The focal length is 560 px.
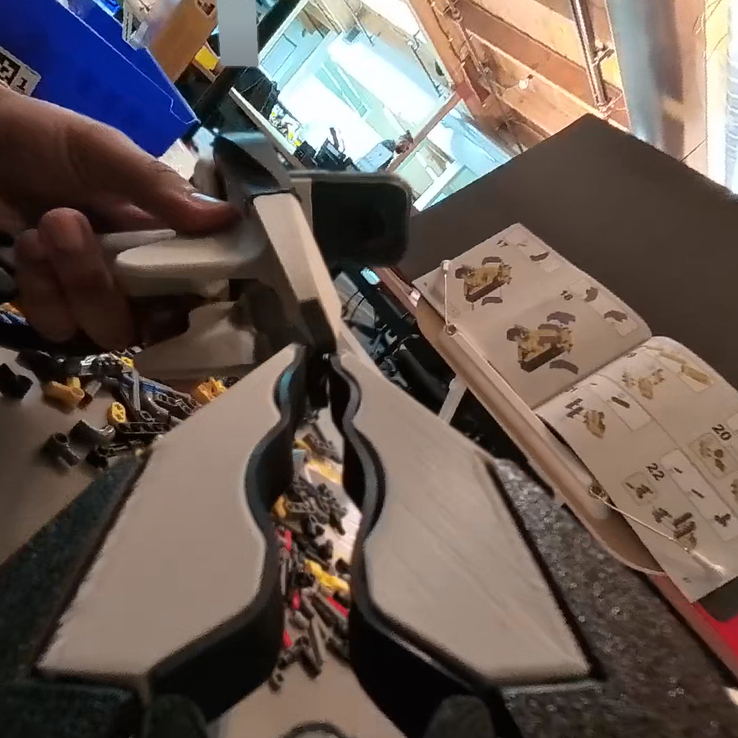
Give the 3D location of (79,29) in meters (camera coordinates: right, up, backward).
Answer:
(-0.237, 0.270, -0.458)

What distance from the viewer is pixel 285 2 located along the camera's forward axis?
166.1 centimetres

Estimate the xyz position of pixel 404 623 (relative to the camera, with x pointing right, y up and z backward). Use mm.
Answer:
(4, -32, -68)

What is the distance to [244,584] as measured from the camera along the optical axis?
2.79 inches

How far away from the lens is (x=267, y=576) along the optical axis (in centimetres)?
7.2

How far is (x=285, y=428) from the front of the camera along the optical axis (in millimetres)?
103

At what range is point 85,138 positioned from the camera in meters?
0.22

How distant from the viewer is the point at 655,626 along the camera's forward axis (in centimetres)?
7.0

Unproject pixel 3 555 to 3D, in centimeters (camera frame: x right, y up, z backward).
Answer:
(-12.7, -6.5, -18.1)

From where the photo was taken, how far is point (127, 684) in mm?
58

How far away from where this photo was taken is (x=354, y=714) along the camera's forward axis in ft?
0.84

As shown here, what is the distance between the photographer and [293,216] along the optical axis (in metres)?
0.17
